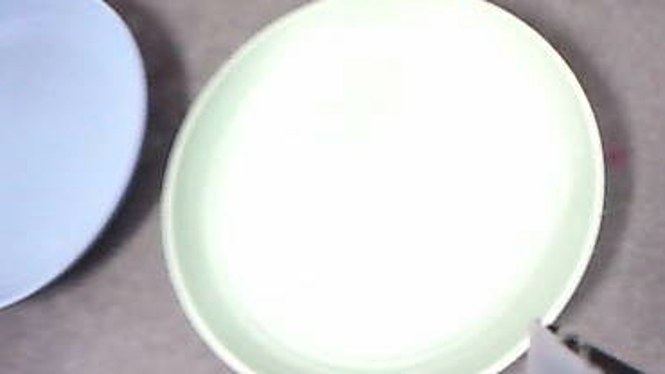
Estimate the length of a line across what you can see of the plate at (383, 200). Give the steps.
Physical size ≈ 20.1 cm
Opposite edges: (223, 360), (543, 39)
Size in pixels = √((543 - 223)² + (360 - 39)²) = 453 px
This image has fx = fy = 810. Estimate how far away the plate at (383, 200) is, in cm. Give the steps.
Depth = focal length · physical size / size in pixels = 810 · 20.1 / 453 = 35.9 cm
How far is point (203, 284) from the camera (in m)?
0.40
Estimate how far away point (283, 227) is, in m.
0.40
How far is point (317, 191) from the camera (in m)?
0.40
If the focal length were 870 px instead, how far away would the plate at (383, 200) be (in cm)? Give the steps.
Depth = focal length · physical size / size in pixels = 870 · 20.1 / 453 = 38.6 cm
